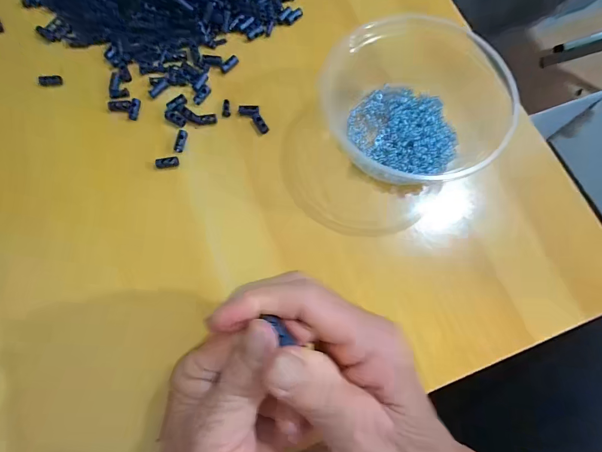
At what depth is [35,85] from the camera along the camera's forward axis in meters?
0.297

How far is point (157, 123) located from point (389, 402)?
0.899ft

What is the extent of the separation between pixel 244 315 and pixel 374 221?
6.24 inches

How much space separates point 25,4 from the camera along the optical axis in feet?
1.042

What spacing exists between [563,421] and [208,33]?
1.601ft

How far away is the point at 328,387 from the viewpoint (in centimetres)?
13.5

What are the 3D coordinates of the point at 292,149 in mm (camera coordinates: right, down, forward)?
(-8, -67, 285)

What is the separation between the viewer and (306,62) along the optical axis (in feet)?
1.023

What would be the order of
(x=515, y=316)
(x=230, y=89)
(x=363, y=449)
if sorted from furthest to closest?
1. (x=230, y=89)
2. (x=515, y=316)
3. (x=363, y=449)

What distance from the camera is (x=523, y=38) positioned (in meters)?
0.901

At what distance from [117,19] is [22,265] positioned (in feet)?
0.760

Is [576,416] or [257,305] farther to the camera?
[576,416]

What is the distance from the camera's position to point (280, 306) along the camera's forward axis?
0.144m

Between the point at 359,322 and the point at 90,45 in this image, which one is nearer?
the point at 359,322

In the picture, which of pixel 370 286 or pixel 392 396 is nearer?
pixel 392 396

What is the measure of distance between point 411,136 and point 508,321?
0.163 m

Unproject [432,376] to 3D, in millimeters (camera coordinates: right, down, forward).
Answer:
(95, 108, 236)

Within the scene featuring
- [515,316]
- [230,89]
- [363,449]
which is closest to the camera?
[363,449]

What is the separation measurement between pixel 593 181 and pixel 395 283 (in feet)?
2.086

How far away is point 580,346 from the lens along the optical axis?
32.3 centimetres

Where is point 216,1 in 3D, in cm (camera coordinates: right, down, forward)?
(-7.9, -21.0, 30.6)

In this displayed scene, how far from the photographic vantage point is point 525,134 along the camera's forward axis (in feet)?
0.967

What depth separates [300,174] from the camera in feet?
0.918
